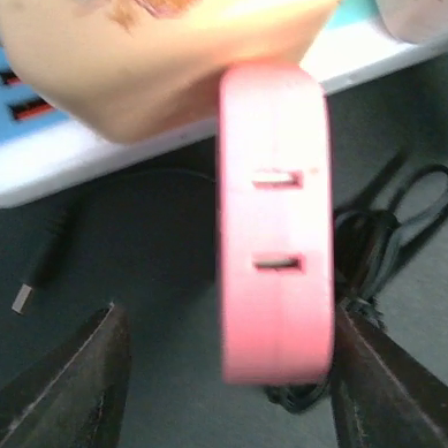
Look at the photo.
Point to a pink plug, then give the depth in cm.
x=274, y=234, 7 centimeters

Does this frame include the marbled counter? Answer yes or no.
no

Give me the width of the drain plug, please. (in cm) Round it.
I don't see the drain plug anywhere in the frame.

